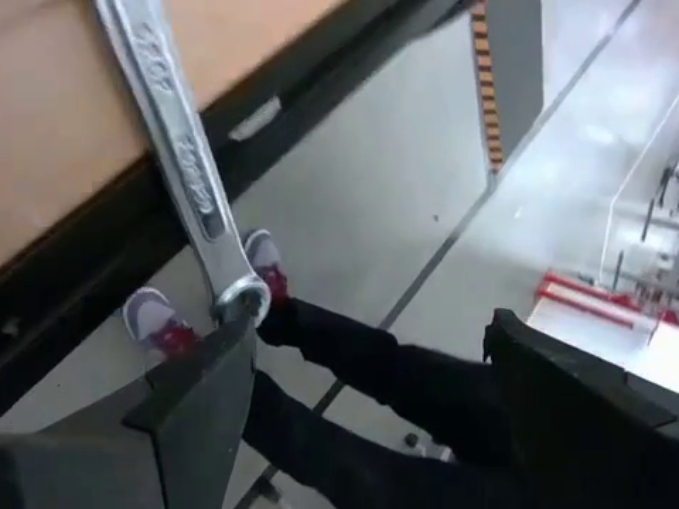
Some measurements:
> Distance, the spot at pixel (238,381) to the small silver wrench seen at (181,156)?
About 1.8 in apart.
> Can you tell if the spot at pixel (552,398) is more than 1.6 in away from the camera? Reply YES or NO.
YES
> Estimate the real-world distance between the spot at pixel (10,157) and the spot at pixel (38,108).
~0.3 in
